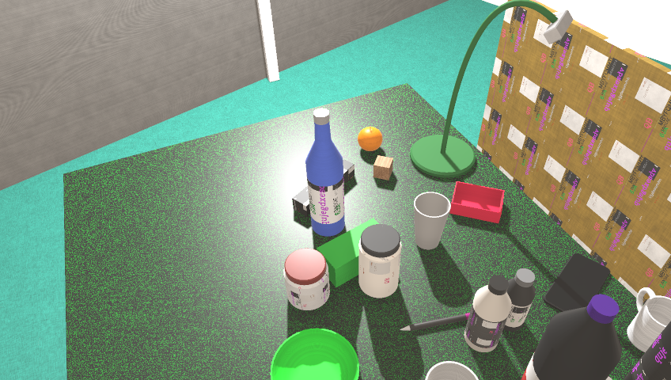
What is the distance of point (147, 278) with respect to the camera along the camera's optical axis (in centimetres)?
100.2

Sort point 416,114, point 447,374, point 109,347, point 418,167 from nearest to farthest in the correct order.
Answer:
point 447,374, point 109,347, point 418,167, point 416,114

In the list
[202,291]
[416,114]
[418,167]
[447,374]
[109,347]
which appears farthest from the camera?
[416,114]

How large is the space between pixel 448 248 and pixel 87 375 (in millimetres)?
733

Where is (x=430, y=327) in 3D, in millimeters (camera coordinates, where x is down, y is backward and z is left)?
(256, -897, -178)

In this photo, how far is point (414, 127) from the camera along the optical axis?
1.361 m

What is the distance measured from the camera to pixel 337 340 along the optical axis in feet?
2.802

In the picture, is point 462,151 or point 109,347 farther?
point 462,151

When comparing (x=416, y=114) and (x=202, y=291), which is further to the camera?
(x=416, y=114)

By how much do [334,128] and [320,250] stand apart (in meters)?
0.502

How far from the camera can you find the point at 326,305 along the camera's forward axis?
3.083 ft

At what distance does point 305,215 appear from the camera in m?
1.118

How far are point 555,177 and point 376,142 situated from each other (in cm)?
67.0

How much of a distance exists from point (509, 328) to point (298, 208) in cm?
51.4

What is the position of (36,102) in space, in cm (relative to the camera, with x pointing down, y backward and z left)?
(-45.1, -248.8, 154.6)

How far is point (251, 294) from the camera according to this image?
96.3cm

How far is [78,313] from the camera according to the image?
3.100ft

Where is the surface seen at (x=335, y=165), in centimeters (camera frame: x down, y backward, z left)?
(-4.7, -94.7, -0.1)

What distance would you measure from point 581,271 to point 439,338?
1.103 feet

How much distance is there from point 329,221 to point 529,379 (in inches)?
19.60

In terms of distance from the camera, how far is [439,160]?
1.222m

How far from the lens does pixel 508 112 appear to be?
1.660 metres
